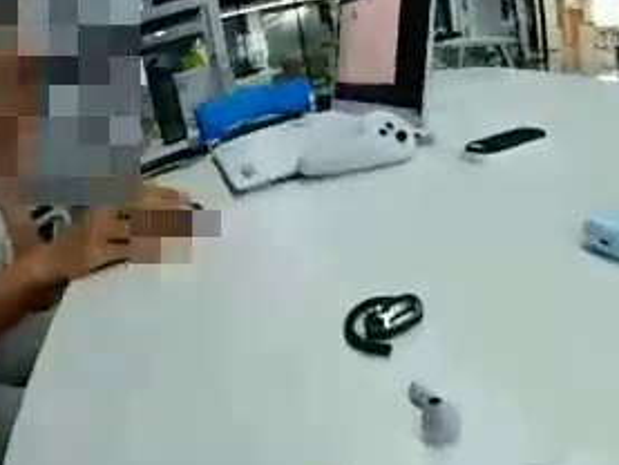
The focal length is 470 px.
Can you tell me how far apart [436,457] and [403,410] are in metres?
0.030

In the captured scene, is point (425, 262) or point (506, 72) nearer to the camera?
point (425, 262)

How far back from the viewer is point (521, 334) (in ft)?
0.688

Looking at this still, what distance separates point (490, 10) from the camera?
5.109 metres

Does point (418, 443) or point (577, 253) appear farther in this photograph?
point (577, 253)

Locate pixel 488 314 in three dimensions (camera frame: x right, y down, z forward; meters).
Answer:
(0.093, 0.042, 0.232)

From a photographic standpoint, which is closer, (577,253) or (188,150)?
(577,253)

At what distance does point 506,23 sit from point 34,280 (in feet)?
19.658

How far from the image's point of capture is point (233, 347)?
259 mm

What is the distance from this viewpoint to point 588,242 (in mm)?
267

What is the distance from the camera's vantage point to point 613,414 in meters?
0.148

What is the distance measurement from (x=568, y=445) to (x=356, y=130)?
446mm

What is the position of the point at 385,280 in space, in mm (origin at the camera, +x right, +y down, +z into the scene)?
(47, 30, 288)

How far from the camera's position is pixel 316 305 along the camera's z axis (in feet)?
0.920

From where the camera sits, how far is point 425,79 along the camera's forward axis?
0.548m

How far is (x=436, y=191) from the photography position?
41.5 cm

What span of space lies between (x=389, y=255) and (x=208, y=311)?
12.8 cm
